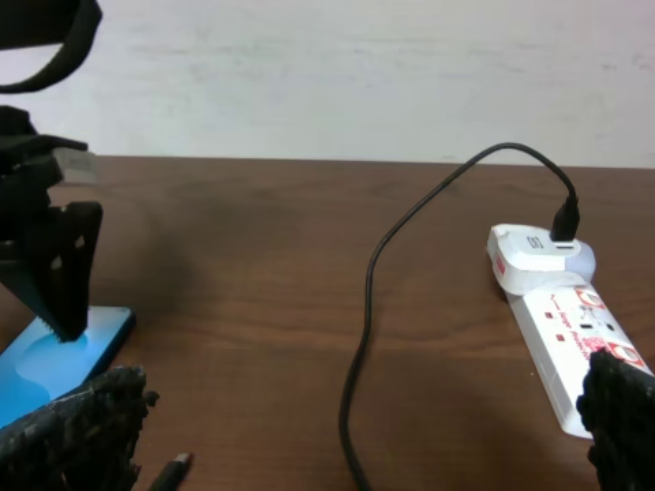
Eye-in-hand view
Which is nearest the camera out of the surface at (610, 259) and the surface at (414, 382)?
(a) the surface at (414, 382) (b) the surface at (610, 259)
a

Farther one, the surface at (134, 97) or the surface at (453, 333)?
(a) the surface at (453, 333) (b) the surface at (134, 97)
b

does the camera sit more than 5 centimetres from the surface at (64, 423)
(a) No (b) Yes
b

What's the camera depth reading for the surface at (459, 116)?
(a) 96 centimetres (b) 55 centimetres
b

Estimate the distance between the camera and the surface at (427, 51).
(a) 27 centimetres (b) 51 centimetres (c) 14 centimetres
b

